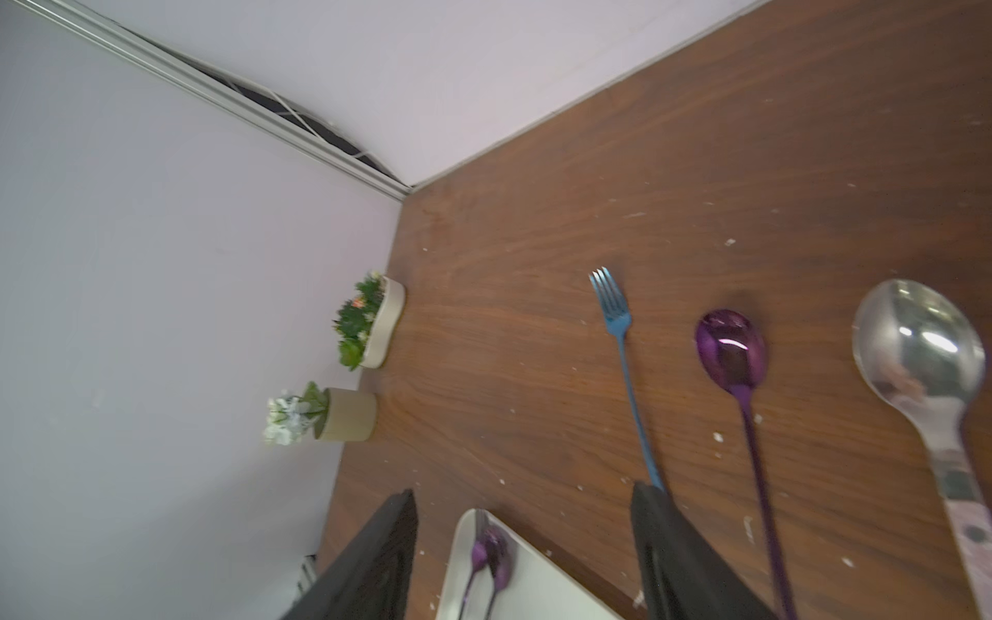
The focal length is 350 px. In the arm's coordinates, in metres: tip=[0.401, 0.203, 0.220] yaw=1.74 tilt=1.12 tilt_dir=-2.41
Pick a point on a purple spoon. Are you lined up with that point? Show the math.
Purple spoon: at (729, 349)
Going straight down, the gripper lands at: (739, 489)
Gap right in the image ≈ 0.018 m, ignoring height (the point only appears left of the landing spot because of the viewpoint)
Gap up in the image ≈ 0.077 m
Image right, in the arm's axes = (cos(yaw), sin(yaw)) = (cos(1.74), sin(1.74)) = (-0.168, 0.986)
Image up, in the arm's axes = (-sin(yaw), cos(yaw)) = (-0.986, -0.168)
Move = gap right * image right + gap up * image up = 0.018 * (-0.168, 0.986) + 0.077 * (-0.986, -0.168) = (-0.079, 0.005) m
Goal = tip + move = (0.401, 0.203) + (-0.079, 0.005) = (0.322, 0.208) m
Distance to move = sqrt((-0.079)^2 + 0.005^2) = 0.079 m
Lined up (within 0.02 m)? 0.079 >= 0.02, so no
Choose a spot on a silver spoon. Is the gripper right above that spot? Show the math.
Silver spoon: at (917, 344)
Going straight down, the gripper lands at: (739, 489)
Gap right in the image ≈ 0.095 m
Gap up in the image ≈ 0.062 m
Image right, in the arm's axes = (cos(yaw), sin(yaw)) = (cos(1.74), sin(1.74)) = (-0.168, 0.986)
Image up, in the arm's axes = (-sin(yaw), cos(yaw)) = (-0.986, -0.168)
Move = gap right * image right + gap up * image up = 0.095 * (-0.168, 0.986) + 0.062 * (-0.986, -0.168) = (-0.077, 0.083) m
Goal = tip + move = (0.401, 0.203) + (-0.077, 0.083) = (0.324, 0.286) m
Distance to move = sqrt((-0.077)^2 + 0.083^2) = 0.113 m
Lined up (within 0.02 m)? 0.113 >= 0.02, so no
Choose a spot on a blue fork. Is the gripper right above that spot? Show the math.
Blue fork: at (617, 333)
Going straight down, the gripper lands at: (739, 489)
Gap right in the image ≈ -0.065 m
Gap up in the image ≈ 0.112 m
Image right, in the arm's axes = (cos(yaw), sin(yaw)) = (cos(1.74), sin(1.74)) = (-0.168, 0.986)
Image up, in the arm's axes = (-sin(yaw), cos(yaw)) = (-0.986, -0.168)
Move = gap right * image right + gap up * image up = -0.065 * (-0.168, 0.986) + 0.112 * (-0.986, -0.168) = (-0.100, -0.083) m
Goal = tip + move = (0.401, 0.203) + (-0.100, -0.083) = (0.301, 0.120) m
Distance to move = sqrt((-0.100)^2 + (-0.083)^2) = 0.130 m
Lined up (within 0.02 m)? 0.130 >= 0.02, so no
